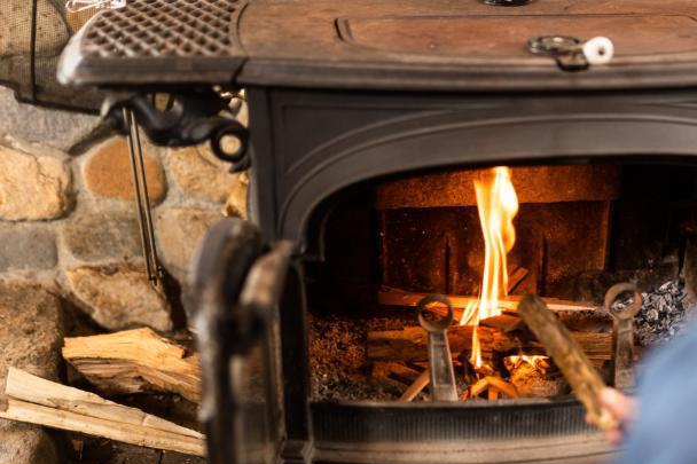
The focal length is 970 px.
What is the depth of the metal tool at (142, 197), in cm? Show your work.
Edges: (128, 109), (155, 285)
Real span across the view ≈ 33.7 cm
Span in pixels = √((155 - 128)² + (285 - 109)²) = 178 px
Depth = focal length × real span / span in pixels = 970 × 33.7 / 178 = 183.6 cm
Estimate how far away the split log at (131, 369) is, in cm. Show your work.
Edges: (61, 352), (200, 368)
Real span across the view ≈ 26.7 cm
Span in pixels = √((200 - 61)² + (368 - 352)²) = 140 px
Depth = focal length × real span / span in pixels = 970 × 26.7 / 140 = 185.0 cm
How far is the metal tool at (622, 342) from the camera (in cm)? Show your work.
Edges: (622, 282), (622, 389)
Real span across the view ≈ 17.7 cm
Span in pixels = 389 - 282 = 107 px
Depth = focal length × real span / span in pixels = 970 × 17.7 / 107 = 160.5 cm
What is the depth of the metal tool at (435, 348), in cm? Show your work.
Edges: (434, 294), (440, 402)
Real span across the view ≈ 18.2 cm
Span in pixels = √((440 - 434)² + (402 - 294)²) = 108 px
Depth = focal length × real span / span in pixels = 970 × 18.2 / 108 = 163.5 cm
